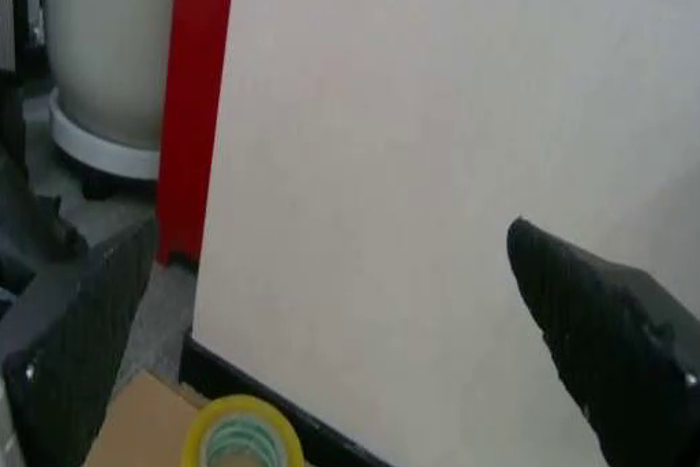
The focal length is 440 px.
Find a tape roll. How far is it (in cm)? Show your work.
Pixel: (239, 423)
Endpoints: (182, 458), (303, 458)
Size in the image = 303 − 182 = 121 px
Actual size ≈ 12.1 cm
Depth = focal length × actual size / size in the image = 440 × 12.1 / 121 = 44.0 cm
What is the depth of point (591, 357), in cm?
9.5
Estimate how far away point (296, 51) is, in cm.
44.5
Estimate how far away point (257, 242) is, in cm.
52.2
